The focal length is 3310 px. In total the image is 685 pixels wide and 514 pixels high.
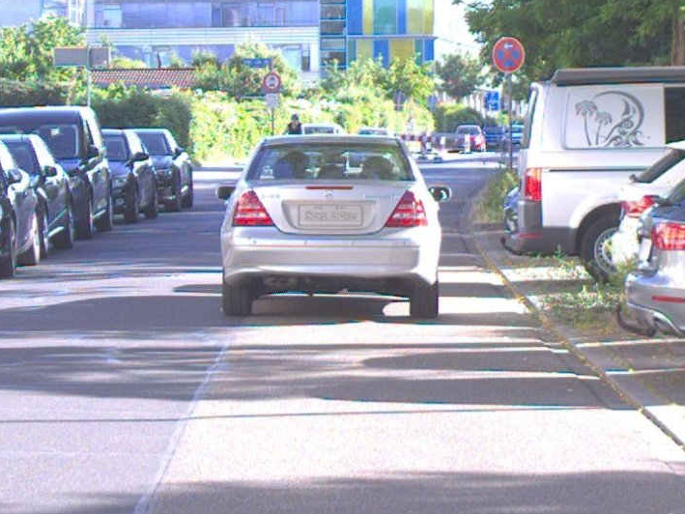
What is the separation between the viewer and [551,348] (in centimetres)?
2237

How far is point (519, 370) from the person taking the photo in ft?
66.4

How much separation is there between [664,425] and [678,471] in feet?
7.38

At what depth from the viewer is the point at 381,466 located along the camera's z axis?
47.3 ft

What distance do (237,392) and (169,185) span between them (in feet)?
110

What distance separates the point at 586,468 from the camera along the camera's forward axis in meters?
14.4

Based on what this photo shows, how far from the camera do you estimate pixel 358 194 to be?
24.5 metres

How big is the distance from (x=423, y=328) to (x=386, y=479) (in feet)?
34.0

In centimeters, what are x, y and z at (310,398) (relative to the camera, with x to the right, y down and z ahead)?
(-17, 76, 1804)

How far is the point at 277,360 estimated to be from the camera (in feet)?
68.3

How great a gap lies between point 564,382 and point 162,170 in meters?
32.4

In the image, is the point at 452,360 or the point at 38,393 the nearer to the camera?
the point at 38,393

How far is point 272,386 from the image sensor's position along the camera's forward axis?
61.2 feet

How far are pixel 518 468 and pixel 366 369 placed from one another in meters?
5.58

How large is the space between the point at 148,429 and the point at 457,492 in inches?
117

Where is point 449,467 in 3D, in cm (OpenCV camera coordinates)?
(47, 91, 1453)

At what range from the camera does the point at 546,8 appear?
2573 inches

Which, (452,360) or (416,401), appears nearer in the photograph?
(416,401)

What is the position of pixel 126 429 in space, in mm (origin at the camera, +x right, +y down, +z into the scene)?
(-1051, 830, 16077)

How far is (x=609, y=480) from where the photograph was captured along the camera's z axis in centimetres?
1405
